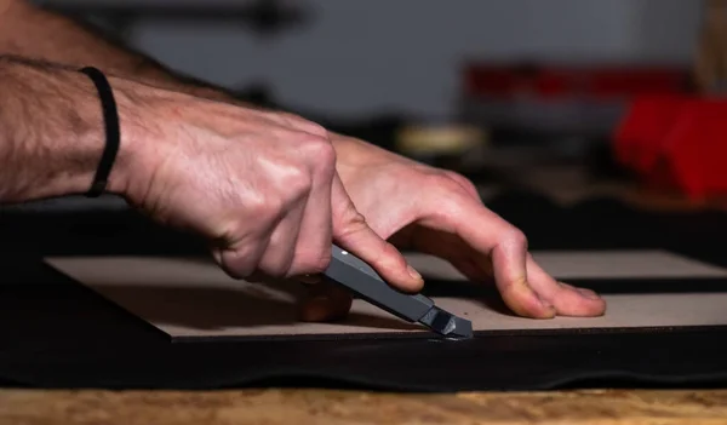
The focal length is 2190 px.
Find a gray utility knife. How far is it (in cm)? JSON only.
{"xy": [393, 297], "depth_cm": 112.3}
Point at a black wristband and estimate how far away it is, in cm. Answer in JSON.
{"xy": [109, 131], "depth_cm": 104.0}
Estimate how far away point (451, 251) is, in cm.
127.9
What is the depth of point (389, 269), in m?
1.11
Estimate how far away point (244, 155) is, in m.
1.06
